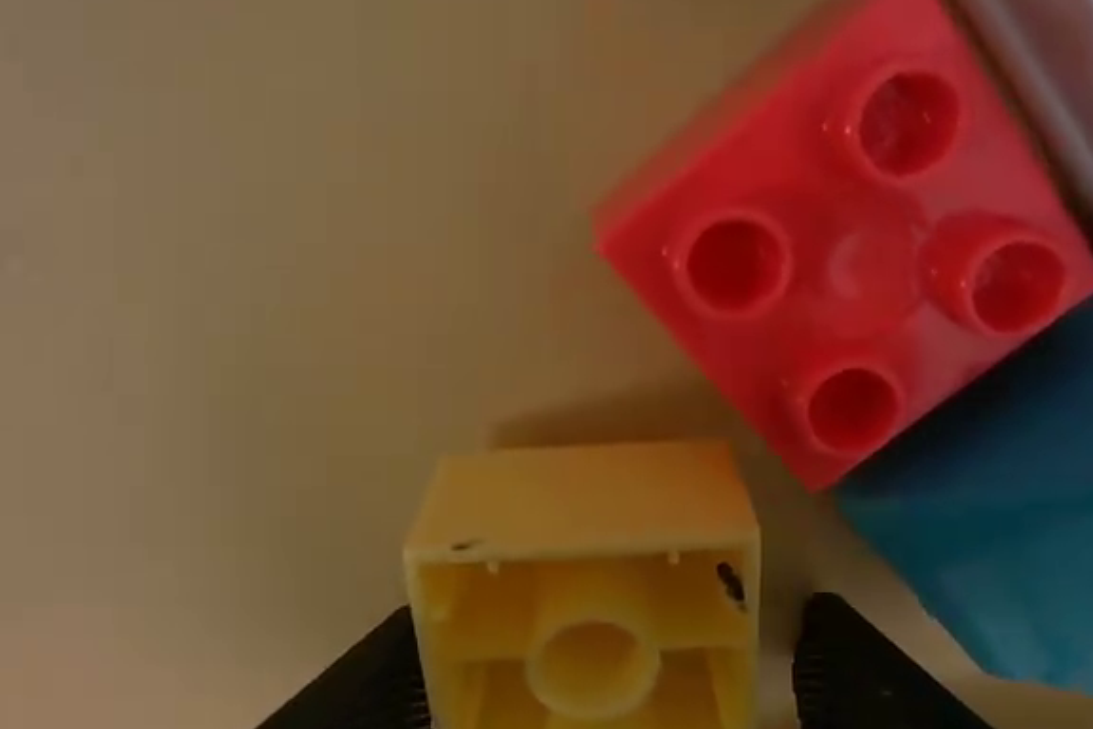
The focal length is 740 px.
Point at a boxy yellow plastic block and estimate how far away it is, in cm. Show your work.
Pixel: (583, 494)
Endpoints: (416, 630), (758, 630)
Span in pixels = 758 - 416 = 342 px
Physical span ≈ 3.3 cm
Distance = focal length * physical span / span in pixels = 740 * 3.3 / 342 = 7.1 cm
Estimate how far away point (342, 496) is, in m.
0.09
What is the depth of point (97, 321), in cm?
8.2
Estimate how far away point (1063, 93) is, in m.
0.07
